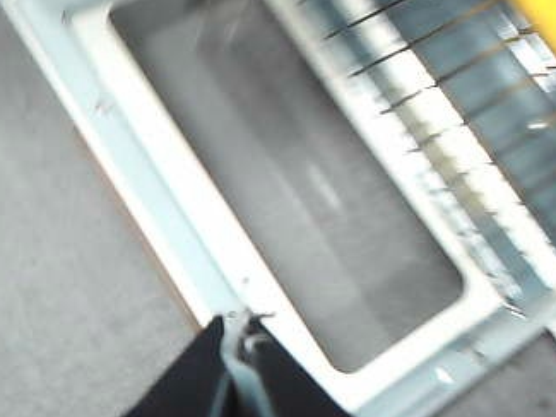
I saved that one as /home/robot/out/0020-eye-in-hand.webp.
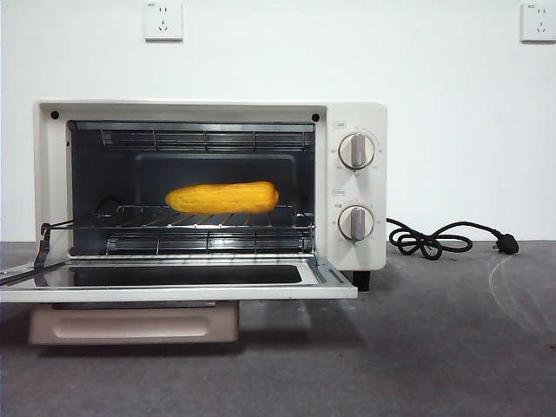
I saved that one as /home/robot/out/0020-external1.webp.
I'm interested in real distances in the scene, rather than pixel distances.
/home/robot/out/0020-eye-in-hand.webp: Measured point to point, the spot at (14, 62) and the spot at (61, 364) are 166 mm apart.
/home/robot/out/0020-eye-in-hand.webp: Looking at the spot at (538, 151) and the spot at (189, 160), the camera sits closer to the spot at (189, 160).
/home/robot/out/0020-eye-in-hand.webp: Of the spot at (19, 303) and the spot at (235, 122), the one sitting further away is the spot at (235, 122).
